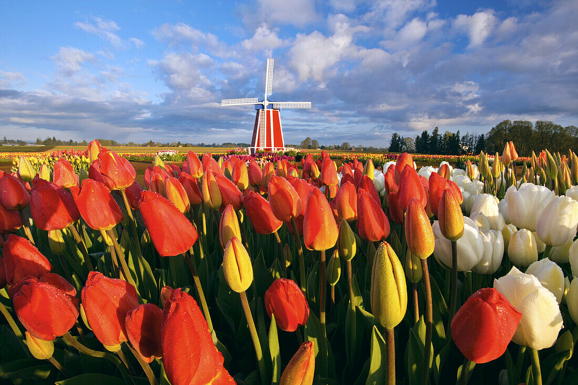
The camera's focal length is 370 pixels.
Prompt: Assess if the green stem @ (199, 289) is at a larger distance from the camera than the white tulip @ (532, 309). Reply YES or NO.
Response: YES

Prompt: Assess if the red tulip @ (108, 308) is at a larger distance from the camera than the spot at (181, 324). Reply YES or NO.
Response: YES

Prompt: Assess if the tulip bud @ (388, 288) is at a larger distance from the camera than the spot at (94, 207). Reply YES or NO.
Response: NO

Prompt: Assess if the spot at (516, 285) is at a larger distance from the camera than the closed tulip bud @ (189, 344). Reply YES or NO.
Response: YES

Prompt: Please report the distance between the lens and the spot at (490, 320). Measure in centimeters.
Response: About 24.8 cm.

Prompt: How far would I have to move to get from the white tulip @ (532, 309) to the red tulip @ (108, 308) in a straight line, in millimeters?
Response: Roughly 324 mm.

